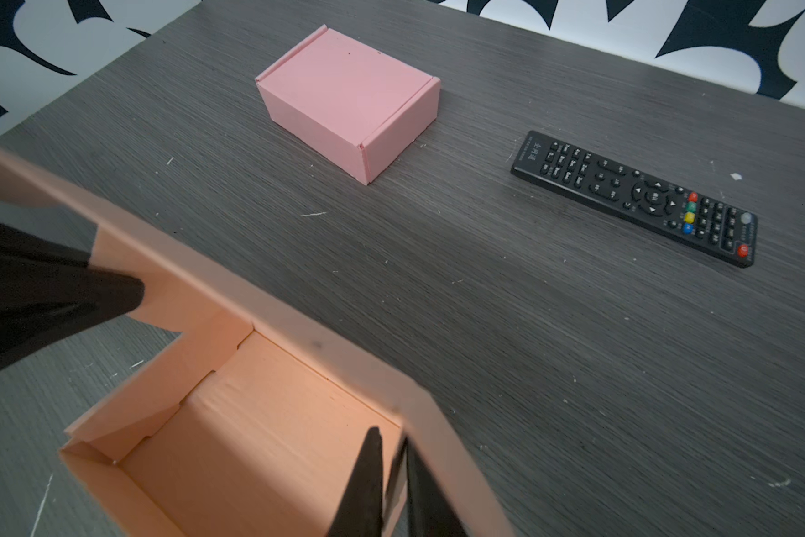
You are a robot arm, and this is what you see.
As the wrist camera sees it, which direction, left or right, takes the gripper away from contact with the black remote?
left
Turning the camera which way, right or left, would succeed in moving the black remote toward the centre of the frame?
right
